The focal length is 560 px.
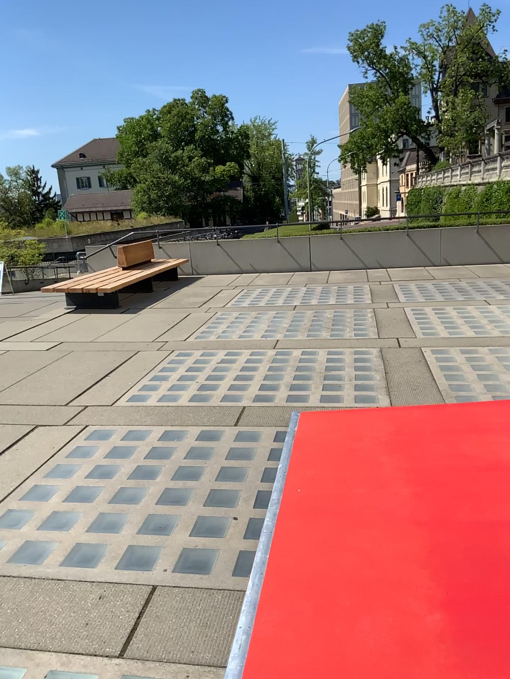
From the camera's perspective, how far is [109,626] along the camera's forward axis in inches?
86.3

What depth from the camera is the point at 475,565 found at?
2.22m

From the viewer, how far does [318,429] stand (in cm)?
377

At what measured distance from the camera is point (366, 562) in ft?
7.60

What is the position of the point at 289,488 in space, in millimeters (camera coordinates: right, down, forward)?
(191, 837, 3025)

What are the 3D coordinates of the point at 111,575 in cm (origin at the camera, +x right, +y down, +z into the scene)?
(-60, 103, 239)

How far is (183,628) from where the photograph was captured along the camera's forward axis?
6.99ft

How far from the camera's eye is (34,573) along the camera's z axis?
242 cm

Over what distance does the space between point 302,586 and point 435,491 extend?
0.92 meters

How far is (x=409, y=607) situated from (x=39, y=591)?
1485mm

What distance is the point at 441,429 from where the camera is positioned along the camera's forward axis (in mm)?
3457

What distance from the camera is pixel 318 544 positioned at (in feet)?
8.15

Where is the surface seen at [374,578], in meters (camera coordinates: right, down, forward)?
(0.47, 0.97, 2.22)

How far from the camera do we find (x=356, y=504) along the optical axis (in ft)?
9.05

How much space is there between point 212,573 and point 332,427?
1.57 m
